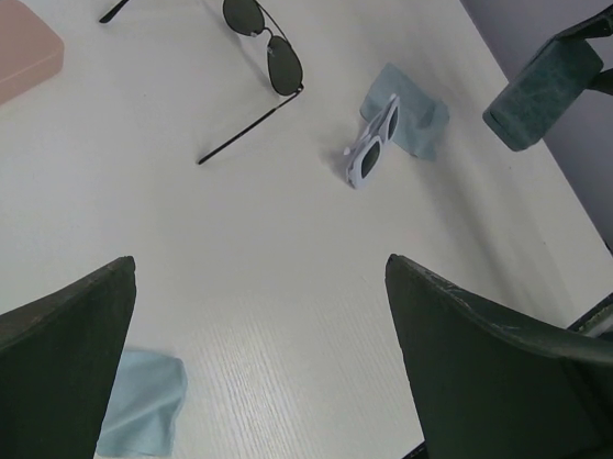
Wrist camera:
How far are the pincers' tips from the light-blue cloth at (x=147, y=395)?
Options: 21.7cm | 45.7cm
21.7cm
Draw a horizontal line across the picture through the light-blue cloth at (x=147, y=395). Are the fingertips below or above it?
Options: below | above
above
